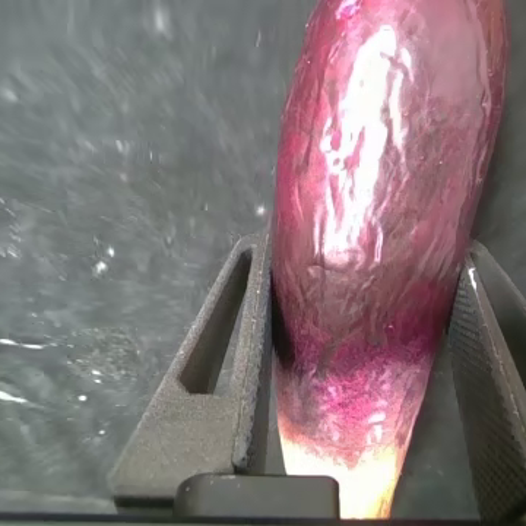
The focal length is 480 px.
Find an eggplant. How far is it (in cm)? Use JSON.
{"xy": [393, 104], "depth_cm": 8.6}
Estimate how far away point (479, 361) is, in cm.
9.2
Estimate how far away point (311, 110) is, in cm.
9.2
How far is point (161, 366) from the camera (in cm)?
15.4
